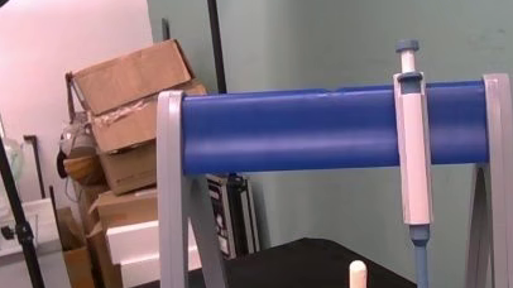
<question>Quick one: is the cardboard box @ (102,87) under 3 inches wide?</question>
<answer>no</answer>
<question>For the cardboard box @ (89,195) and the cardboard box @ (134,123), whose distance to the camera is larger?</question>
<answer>Out of the cardboard box @ (89,195) and the cardboard box @ (134,123), the one further from the camera is the cardboard box @ (89,195).</answer>
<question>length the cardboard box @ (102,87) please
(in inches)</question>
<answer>The real-world length of the cardboard box @ (102,87) comes to approximately 14.1 inches.</answer>
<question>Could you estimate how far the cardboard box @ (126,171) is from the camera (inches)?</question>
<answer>The depth of the cardboard box @ (126,171) is 65.2 inches.</answer>
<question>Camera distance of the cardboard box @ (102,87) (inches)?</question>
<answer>The distance from the camera to the cardboard box @ (102,87) is 63.7 inches.</answer>
